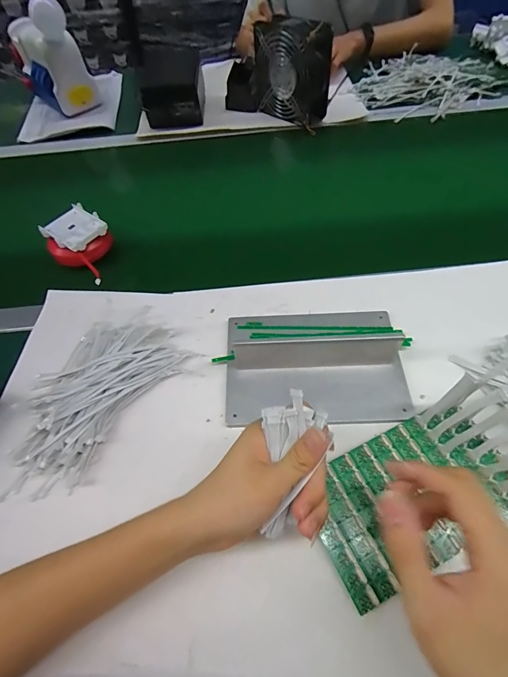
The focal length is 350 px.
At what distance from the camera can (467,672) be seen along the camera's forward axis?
19.2 cm

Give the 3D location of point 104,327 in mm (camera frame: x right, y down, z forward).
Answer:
(-187, -14, 435)

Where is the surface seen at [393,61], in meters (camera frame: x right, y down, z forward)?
(0.336, -0.666, 0.838)

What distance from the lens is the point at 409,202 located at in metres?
0.83

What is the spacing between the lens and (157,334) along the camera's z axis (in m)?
0.42

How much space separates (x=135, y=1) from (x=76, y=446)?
89.17 inches

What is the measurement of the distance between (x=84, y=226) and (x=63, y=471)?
0.33 meters

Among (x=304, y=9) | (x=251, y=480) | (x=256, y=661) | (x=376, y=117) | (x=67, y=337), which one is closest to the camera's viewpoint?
(x=251, y=480)

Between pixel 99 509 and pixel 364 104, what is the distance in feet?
2.88

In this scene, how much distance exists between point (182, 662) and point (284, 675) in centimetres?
8.8

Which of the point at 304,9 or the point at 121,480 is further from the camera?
the point at 304,9

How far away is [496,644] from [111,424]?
0.34m

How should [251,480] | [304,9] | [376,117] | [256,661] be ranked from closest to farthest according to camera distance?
1. [251,480]
2. [256,661]
3. [376,117]
4. [304,9]

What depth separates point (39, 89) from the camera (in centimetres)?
76.9

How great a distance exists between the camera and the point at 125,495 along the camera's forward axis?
35.0 cm

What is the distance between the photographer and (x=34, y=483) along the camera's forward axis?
349 millimetres

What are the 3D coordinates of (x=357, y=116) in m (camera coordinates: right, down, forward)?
(0.214, -0.456, 0.718)

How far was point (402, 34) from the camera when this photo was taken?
2.749 feet

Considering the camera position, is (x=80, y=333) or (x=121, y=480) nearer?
(x=121, y=480)

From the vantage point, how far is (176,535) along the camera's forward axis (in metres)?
0.24

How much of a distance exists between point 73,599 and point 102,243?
0.41 m

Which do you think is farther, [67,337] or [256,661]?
[67,337]

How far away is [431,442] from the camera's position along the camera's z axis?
1.132ft
